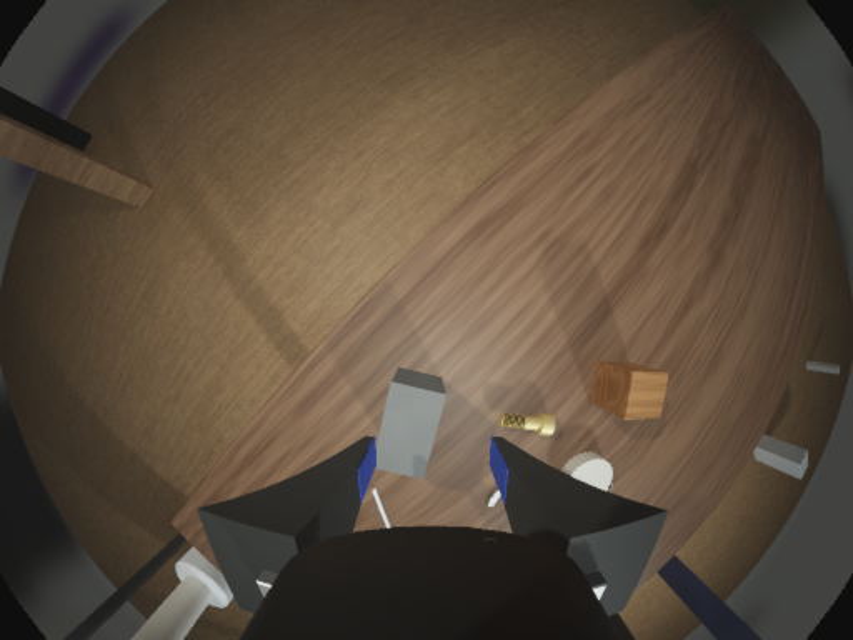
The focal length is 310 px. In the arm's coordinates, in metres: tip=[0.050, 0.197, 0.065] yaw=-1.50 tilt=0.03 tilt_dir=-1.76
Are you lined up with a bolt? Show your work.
Bolt: at (527, 422)
Where the gripper would land: (431, 432)
Offset right in the image ≈ 0.075 m
Offset up in the image ≈ -0.010 m, ignoring height (the point only appears above the landing spot because of the viewpoint)
Image right, in the arm's axes = (cos(yaw), sin(yaw)) = (cos(-1.50), sin(-1.50)) = (0.071, -0.997)
Image up, in the arm's axes = (-sin(yaw), cos(yaw)) = (0.997, 0.071)
Move = offset right × image right + offset up × image up = 0.075 × (0.071, -0.997) + (-0.010) × (0.997, 0.071) = (-0.005, -0.075) m
Target = tip + move = (0.050, 0.197) + (-0.005, -0.075) = (0.045, 0.122) m
Length of the move = √((-0.005)² + (-0.075)²) = 0.075 m
Lined up (within 0.02 m)? 0.075 ≥ 0.02, so no
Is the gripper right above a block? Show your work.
Block: at (410, 422)
Where the gripper would land: (431, 432)
Offset right in the image ≈ -0.014 m
Offset up in the image ≈ 0.007 m
Image right, in the arm's axes = (cos(yaw), sin(yaw)) = (cos(-1.50), sin(-1.50)) = (0.071, -0.997)
Image up, in the arm's axes = (-sin(yaw), cos(yaw)) = (0.997, 0.071)
Move = offset right × image right + offset up × image up = -0.014 × (0.071, -0.997) + 0.007 × (0.997, 0.071) = (0.006, 0.014) m
Target = tip + move = (0.050, 0.197) + (0.006, 0.014) = (0.056, 0.211) m
Length of the move = √(0.006² + 0.014²) = 0.015 m
Lined up (within 0.02 m)? 0.015 < 0.02, so yes
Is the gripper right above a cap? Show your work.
Cap: at (590, 469)
Where the gripper would land: (431, 432)
Offset right in the image ≈ 0.141 m
Offset up in the image ≈ -0.061 m
Image right, in the arm's axes = (cos(yaw), sin(yaw)) = (cos(-1.50), sin(-1.50)) = (0.071, -0.997)
Image up, in the arm's axes = (-sin(yaw), cos(yaw)) = (0.997, 0.071)
Move = offset right × image right + offset up × image up = 0.141 × (0.071, -0.997) + (-0.061) × (0.997, 0.071) = (-0.051, -0.145) m
Target = tip + move = (0.050, 0.197) + (-0.051, -0.145) = (-0.001, 0.052) m
Length of the move = √((-0.051)² + (-0.145)²) = 0.154 m
Lined up (within 0.02 m)? 0.154 ≥ 0.02, so no
